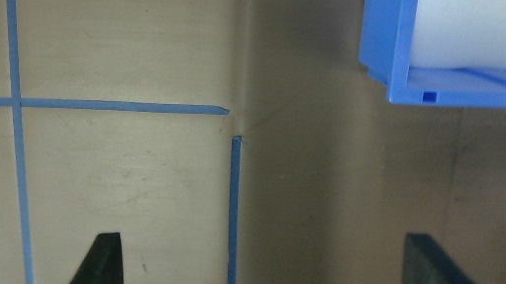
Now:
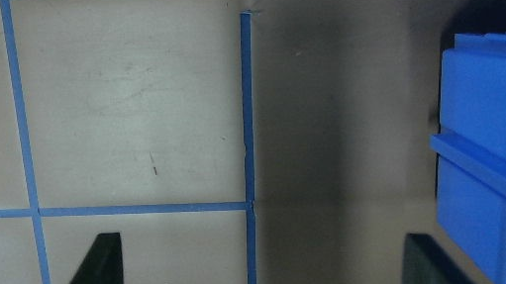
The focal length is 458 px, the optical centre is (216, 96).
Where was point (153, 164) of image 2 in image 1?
[143, 262]
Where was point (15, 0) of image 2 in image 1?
[26, 108]
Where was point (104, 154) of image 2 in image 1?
hidden
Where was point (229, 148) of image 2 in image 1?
[213, 254]
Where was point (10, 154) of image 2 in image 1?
[10, 242]
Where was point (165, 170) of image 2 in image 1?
[153, 268]
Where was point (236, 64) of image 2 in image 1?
[225, 181]
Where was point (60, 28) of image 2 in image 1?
[67, 136]
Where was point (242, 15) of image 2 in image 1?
[233, 139]
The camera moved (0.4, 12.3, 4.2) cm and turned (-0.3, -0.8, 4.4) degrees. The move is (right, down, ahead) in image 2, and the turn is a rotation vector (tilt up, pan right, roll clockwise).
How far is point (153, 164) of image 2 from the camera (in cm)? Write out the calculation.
Same point in image 1: (143, 262)
Lens distortion: small
Corrected for the turn = (143, 262) rotated by (0.3, 0.8, -4.4) degrees = (162, 264)
Shift in y = 264 - 164 = 100 px
Pixels from centre = 264 - 96 = 168 px
Depth = (focal length · move down - pixels from centre · move ahead) / shift = (458 · 12.3 - 168 · 4.2) / 100 = (5633.4 - 705.6) / 100 = 4927.8 / 100 = 49.3 cm
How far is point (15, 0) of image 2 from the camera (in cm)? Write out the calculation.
Same point in image 1: (26, 108)
Lens distortion: small
Corrected for the turn = (26, 108) rotated by (0.3, 0.8, -4.4) degrees = (35, 120)
Shift in y = 120 - 0 = 120 px
Pixels from centre = 120 - 96 = 24 px
Depth = (focal length · move down - pixels from centre · move ahead) / shift = (458 · 12.3 - 24 · 4.2) / 120 = (5633.4 - 100.8) / 120 = 5532.6 / 120 = 46.1 cm
